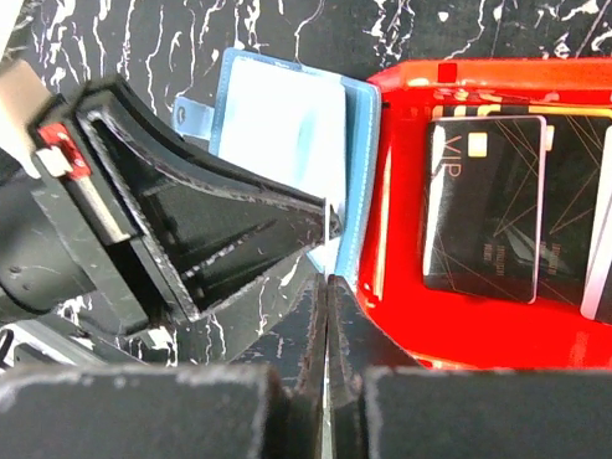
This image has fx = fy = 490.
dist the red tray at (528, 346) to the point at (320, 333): 14 centimetres
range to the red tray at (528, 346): 20 centimetres
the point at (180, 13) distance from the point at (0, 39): 21 centimetres
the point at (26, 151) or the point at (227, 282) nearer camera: The point at (26, 151)
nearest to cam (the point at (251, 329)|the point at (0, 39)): The point at (0, 39)
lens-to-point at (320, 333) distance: 10 centimetres
